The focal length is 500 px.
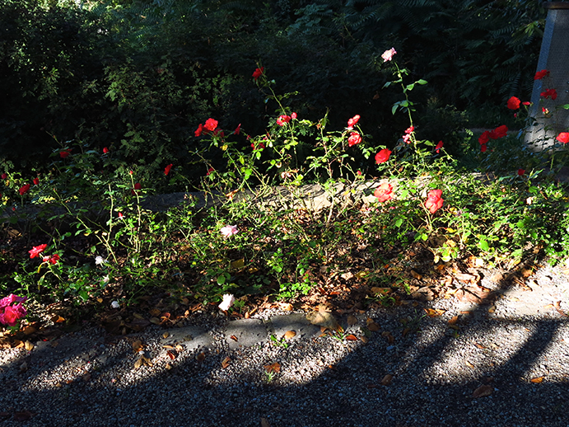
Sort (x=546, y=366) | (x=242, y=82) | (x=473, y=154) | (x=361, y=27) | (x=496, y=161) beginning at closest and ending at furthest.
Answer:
(x=546, y=366)
(x=496, y=161)
(x=242, y=82)
(x=473, y=154)
(x=361, y=27)

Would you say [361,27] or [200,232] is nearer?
[200,232]

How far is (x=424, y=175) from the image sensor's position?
3.38 m

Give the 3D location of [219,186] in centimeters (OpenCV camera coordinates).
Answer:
(-45, -18, 344)

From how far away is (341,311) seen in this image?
2605 mm

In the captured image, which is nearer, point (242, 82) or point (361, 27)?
point (242, 82)

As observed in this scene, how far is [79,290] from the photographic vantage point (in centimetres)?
245

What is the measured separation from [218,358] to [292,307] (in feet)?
1.73

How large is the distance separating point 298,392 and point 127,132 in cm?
296

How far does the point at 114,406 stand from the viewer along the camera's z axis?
198cm

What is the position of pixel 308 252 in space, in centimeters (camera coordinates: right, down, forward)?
(13, 22, 281)

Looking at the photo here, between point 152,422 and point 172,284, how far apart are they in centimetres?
95

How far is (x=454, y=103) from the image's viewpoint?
32.6ft

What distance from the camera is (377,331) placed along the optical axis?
2.44 meters

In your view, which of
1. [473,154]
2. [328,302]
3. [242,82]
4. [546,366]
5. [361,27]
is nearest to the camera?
[546,366]

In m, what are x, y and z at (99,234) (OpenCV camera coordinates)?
(-1.21, 0.14, 3.26)

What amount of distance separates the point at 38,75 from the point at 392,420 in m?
3.97

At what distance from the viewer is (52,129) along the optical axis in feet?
13.8

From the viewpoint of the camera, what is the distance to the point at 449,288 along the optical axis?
280cm

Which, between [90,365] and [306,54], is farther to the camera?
[306,54]

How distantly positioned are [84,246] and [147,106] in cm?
148

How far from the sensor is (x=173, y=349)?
232cm

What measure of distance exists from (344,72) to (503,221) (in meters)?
2.28
